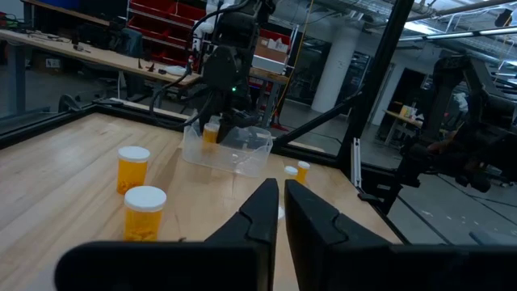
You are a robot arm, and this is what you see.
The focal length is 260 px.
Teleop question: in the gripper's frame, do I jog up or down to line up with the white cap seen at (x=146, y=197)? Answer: Down.
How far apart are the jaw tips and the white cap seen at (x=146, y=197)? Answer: About 232 millimeters.
